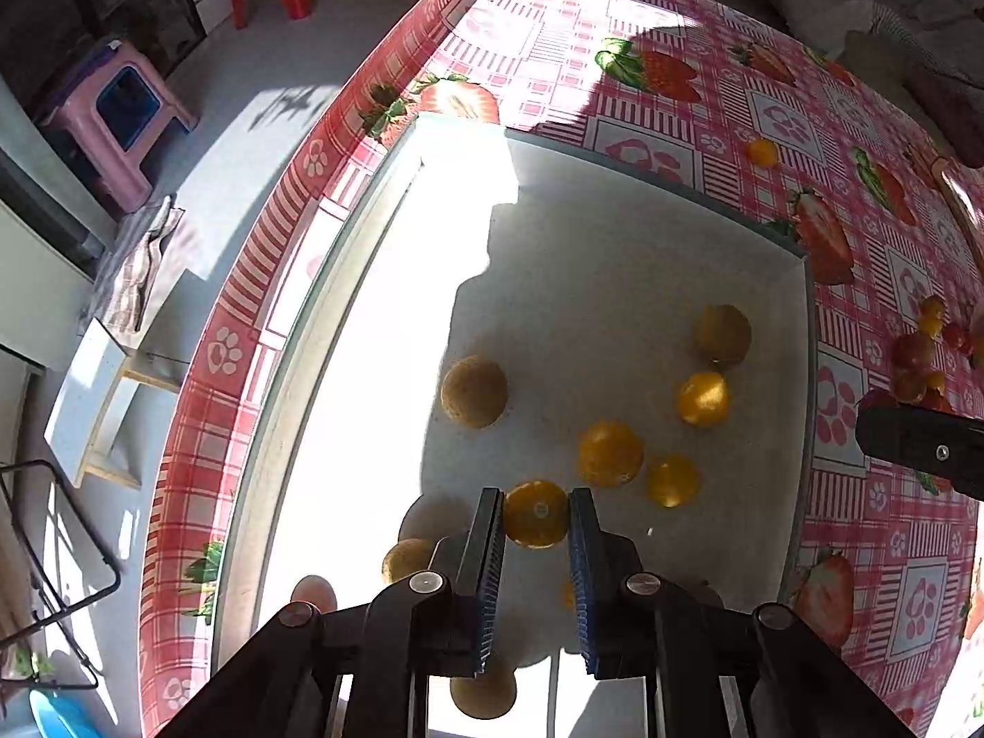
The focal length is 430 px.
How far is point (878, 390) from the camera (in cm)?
21.0
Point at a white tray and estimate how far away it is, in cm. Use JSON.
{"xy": [366, 278], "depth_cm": 17.5}
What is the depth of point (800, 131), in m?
0.26
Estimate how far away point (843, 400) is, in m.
0.20
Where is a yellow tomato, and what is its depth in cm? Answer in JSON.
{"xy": [537, 512], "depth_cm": 12.0}
